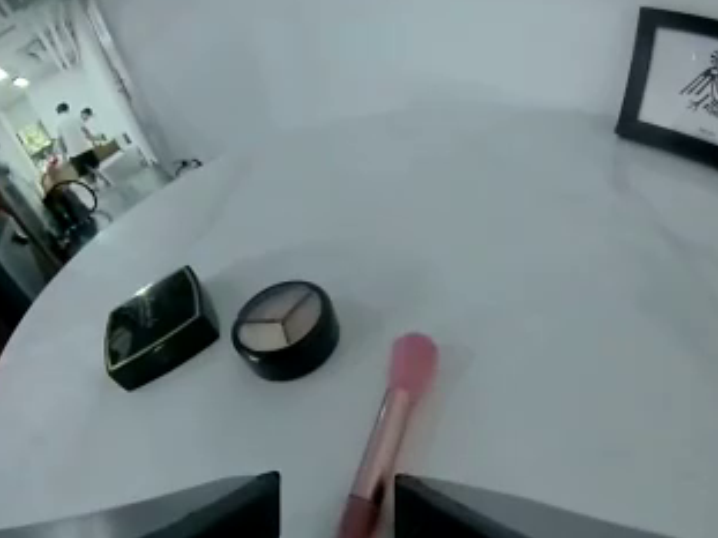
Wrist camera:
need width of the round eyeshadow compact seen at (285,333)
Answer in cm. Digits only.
4.8
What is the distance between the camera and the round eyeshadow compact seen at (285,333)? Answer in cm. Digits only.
15.3
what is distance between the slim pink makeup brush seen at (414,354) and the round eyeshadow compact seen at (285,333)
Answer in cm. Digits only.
5.7
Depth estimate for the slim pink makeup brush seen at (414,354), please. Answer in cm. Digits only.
13.9
